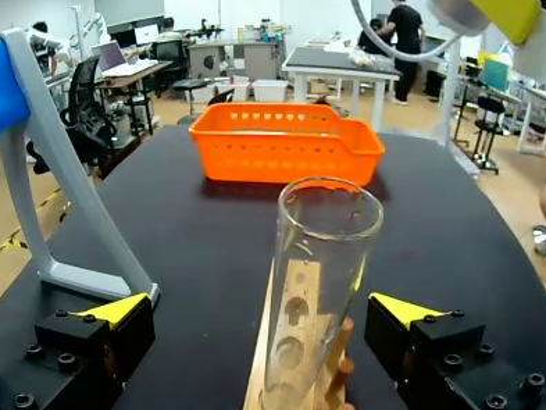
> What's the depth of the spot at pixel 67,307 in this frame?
0.25 m.
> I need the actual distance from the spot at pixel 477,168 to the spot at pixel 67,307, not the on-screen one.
2.56 m.
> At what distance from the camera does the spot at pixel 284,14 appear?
4.23 m.
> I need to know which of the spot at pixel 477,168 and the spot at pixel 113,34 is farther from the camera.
The spot at pixel 113,34.
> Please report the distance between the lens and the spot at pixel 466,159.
2.08 m.
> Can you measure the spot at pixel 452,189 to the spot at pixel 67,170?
0.54 m.
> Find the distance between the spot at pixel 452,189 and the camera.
0.45 m.
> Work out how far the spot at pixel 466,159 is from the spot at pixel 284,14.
3.83 m.
